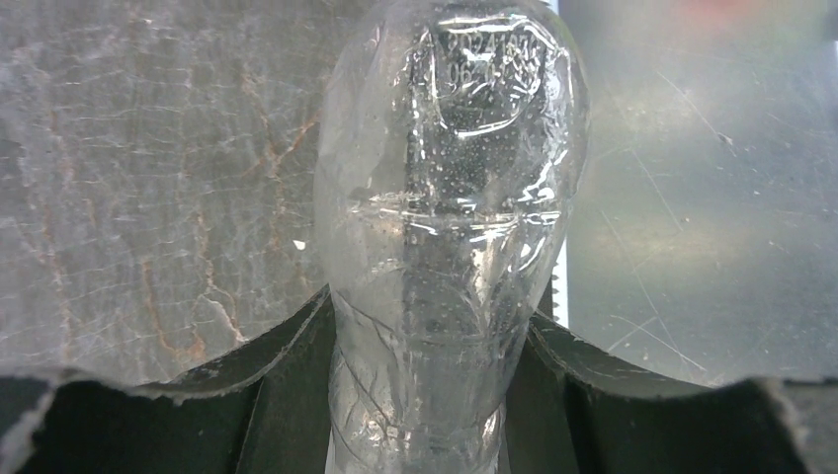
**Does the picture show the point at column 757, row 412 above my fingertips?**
No.

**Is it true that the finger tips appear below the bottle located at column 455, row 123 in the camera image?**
Yes.

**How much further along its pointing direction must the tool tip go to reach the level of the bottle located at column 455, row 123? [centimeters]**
Close to 0.7 cm.

